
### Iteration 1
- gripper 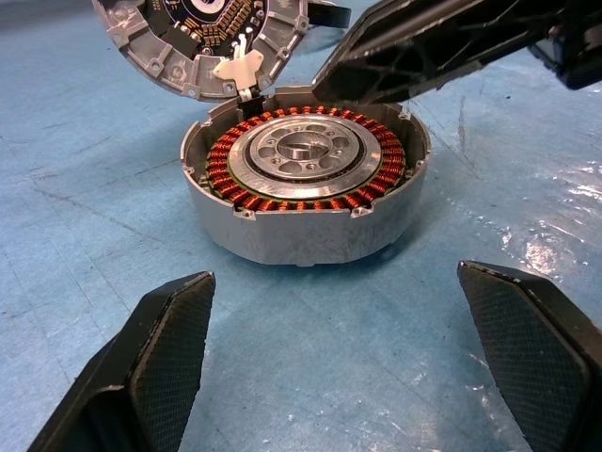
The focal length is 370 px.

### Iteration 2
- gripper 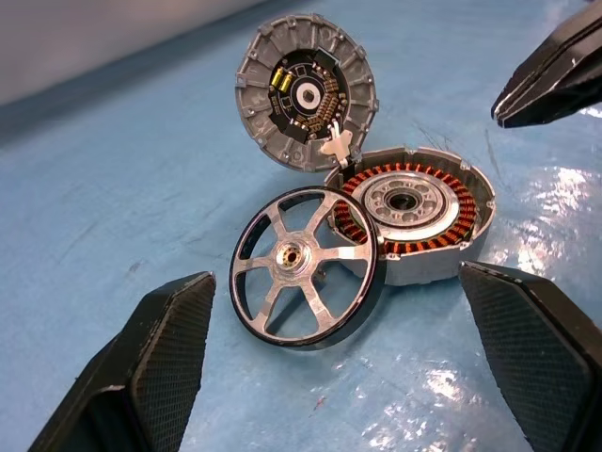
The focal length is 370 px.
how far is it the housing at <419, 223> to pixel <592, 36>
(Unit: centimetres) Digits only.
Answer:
10.1
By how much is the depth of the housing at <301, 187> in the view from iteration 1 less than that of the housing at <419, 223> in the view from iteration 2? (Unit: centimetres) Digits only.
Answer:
6.4
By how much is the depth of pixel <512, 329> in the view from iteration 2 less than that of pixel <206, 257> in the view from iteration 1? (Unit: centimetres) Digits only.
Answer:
6.7
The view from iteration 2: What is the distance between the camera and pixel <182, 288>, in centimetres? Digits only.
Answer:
8.8
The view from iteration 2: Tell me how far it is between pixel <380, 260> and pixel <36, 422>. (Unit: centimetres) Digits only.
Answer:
18.3
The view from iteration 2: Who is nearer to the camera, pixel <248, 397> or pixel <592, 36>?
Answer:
pixel <592, 36>
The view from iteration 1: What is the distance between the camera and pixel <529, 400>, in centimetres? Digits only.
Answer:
7.4
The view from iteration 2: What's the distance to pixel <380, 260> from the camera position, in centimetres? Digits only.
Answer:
17.7
